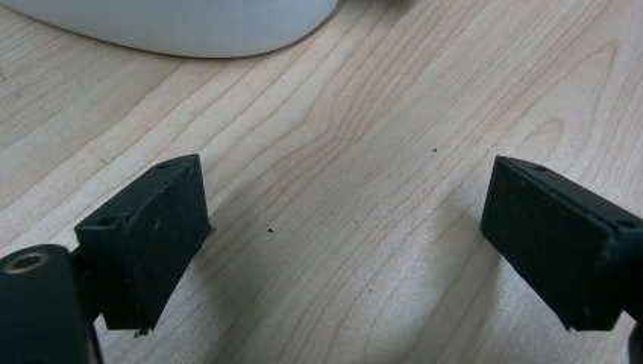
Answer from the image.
Relative to the camera, the surface at (566, 294) sits at a depth of 63 mm.
Relative to the camera, the surface at (311, 21) sits at a depth of 123 mm.
Relative to the camera, the surface at (564, 340) sits at a depth of 87 mm.
